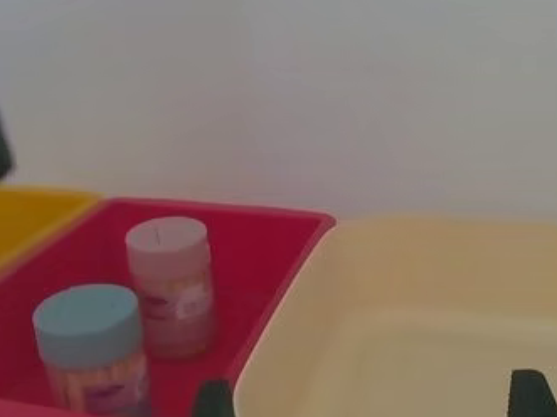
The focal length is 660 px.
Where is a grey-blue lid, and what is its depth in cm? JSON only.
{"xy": [88, 328], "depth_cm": 31.5}
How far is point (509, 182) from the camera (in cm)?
50.5
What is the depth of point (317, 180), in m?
0.550
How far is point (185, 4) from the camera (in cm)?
51.4
